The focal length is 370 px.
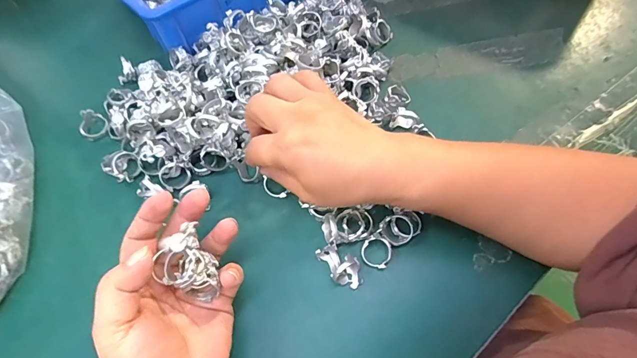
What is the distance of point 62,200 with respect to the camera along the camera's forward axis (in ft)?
1.124

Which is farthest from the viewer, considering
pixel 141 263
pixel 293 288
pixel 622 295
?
pixel 293 288

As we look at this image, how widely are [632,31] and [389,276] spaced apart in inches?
15.42

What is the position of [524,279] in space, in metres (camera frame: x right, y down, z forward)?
(0.167, 0.082, 0.301)

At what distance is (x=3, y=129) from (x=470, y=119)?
45.8 centimetres

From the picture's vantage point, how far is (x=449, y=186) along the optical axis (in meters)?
0.247

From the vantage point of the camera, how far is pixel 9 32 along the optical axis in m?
0.437

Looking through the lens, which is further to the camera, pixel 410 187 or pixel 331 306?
pixel 331 306

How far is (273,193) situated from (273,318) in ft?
0.343

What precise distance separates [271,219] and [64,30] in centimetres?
34.9

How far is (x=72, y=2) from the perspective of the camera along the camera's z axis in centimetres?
45.3

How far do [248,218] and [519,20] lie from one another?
36.9cm

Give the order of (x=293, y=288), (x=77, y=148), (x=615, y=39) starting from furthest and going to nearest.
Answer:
1. (x=615, y=39)
2. (x=77, y=148)
3. (x=293, y=288)

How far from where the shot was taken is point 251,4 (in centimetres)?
40.7

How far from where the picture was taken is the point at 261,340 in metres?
0.283

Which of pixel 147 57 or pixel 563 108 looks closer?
pixel 563 108

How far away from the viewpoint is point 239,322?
0.948 feet

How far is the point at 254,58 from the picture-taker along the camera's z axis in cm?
33.7

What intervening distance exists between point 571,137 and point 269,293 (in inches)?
12.45

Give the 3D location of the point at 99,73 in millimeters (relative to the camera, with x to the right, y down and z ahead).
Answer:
(-244, -118, 412)

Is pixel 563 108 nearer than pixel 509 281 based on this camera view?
No

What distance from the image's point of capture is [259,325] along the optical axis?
288mm

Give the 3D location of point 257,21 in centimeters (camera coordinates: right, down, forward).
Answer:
(-6.1, -15.9, 37.4)
